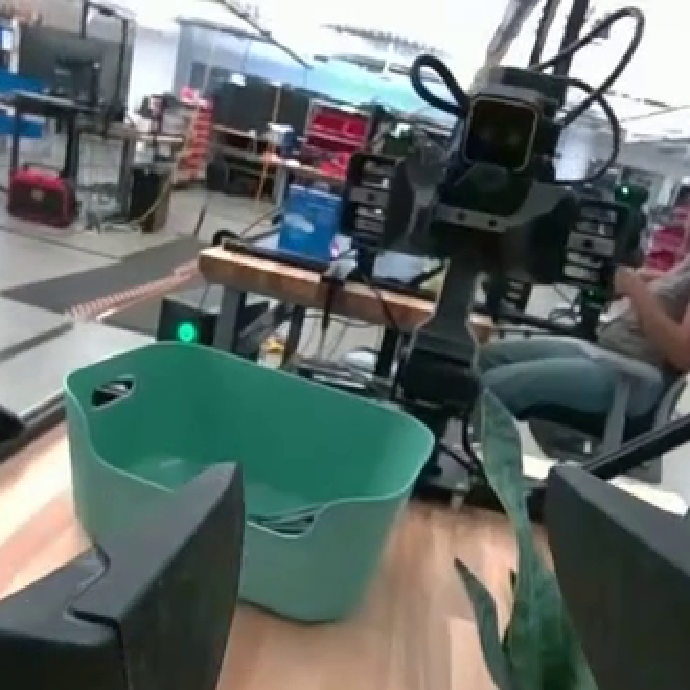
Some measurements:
**Question:** Specify the displacement of the fingertips to the plant at (536,659), resolved along the gripper's left-right, up-down and forward-back axes. Roughly is fine. Answer in a sentence.
**Answer:** I'd say 7 centimeters to the right, 15 centimeters down and 13 centimeters forward.

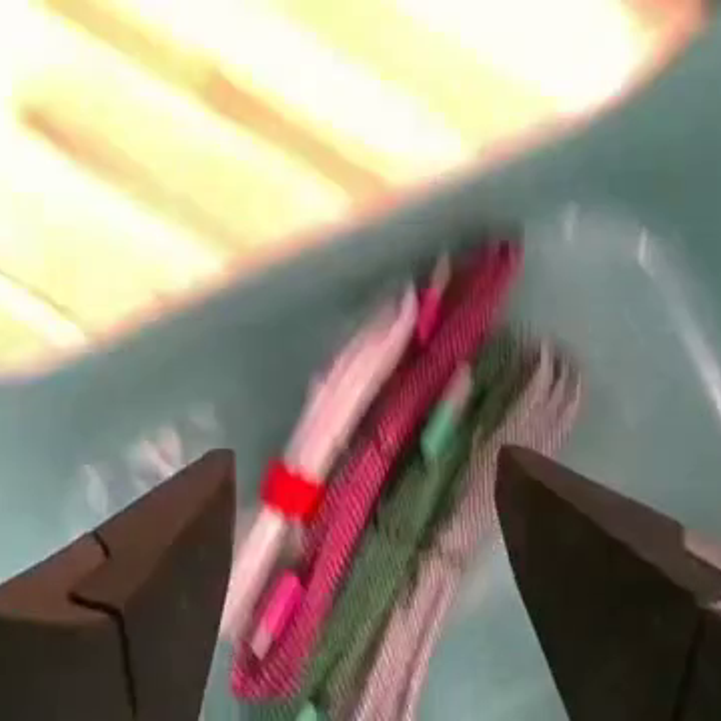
**Question:** Specify the displacement of the fingertips to the bin at (715,213), resolved along the gripper's left-right, up-down and forward-back axes. Roughly is fine. Answer in a sentence.
**Answer:** I'd say 14 centimeters to the right, 2 centimeters up and 15 centimeters forward.

